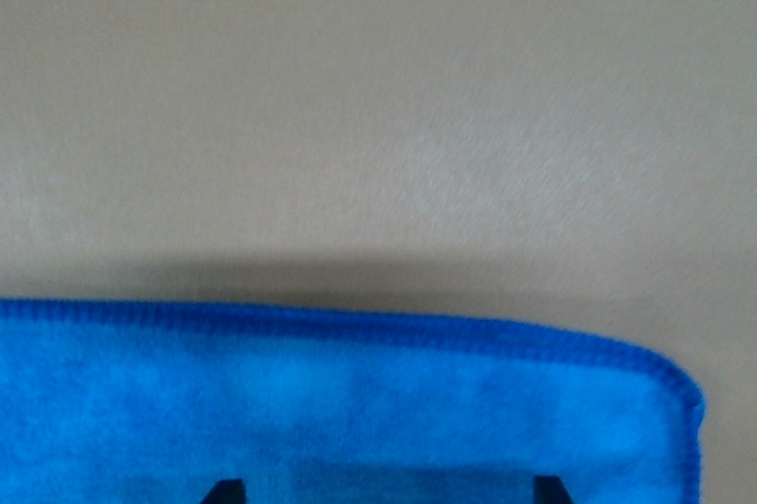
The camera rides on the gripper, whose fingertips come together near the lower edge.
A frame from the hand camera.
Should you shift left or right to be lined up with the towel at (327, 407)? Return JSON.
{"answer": "left"}
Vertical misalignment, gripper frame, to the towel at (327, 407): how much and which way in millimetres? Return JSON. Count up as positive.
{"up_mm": 26}
